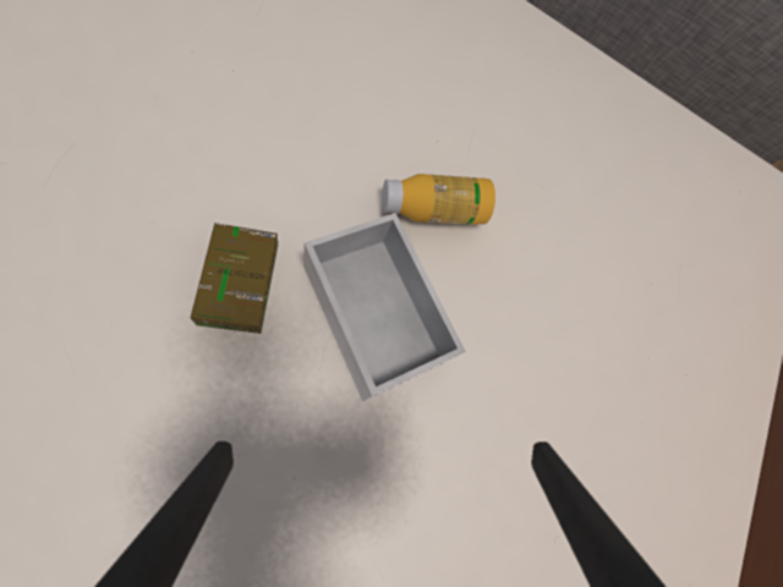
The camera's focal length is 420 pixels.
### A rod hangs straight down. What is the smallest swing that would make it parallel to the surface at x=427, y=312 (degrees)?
0

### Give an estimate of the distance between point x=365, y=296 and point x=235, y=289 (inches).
4.2

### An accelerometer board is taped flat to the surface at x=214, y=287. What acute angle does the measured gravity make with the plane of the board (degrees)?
90

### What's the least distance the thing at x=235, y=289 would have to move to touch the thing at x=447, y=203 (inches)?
3.9

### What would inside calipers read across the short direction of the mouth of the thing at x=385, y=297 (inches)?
2.8

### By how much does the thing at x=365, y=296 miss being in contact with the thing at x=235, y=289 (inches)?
0.9

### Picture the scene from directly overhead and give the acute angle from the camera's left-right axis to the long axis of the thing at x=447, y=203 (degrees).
4

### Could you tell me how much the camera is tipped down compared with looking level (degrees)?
67

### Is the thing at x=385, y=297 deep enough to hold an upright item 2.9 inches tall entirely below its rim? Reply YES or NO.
NO

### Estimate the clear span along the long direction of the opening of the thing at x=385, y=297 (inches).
4.7

